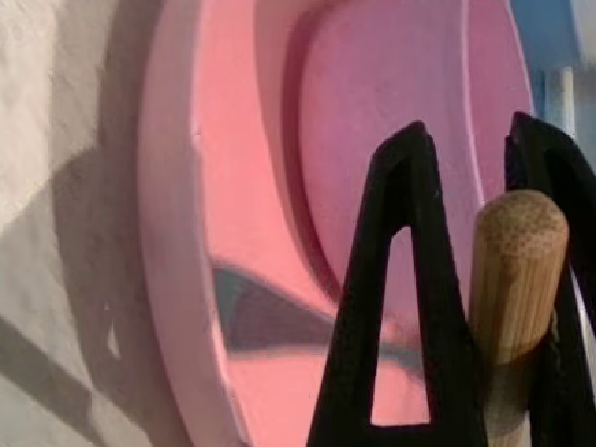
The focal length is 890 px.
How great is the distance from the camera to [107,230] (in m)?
0.176

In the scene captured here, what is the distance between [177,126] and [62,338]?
43 millimetres

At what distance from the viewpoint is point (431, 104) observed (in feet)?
0.703

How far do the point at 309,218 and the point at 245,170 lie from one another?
0.029 metres

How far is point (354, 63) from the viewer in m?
0.227

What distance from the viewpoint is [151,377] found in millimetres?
183

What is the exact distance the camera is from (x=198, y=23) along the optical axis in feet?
0.565

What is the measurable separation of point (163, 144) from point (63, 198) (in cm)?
2.0

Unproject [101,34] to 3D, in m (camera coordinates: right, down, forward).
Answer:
(-0.038, -0.037, 0.180)

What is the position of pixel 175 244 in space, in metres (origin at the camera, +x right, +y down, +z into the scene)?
(-0.022, 0.004, 0.166)

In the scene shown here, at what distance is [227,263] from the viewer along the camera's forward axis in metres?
0.194

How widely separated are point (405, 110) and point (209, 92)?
0.162ft

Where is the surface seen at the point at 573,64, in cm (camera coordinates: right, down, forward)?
(14.7, -8.5, 46.3)

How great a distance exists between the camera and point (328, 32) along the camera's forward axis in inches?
9.30

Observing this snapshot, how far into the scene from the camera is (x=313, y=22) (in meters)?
0.245

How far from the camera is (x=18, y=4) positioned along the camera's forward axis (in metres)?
0.161

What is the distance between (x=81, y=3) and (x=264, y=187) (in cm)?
6.1
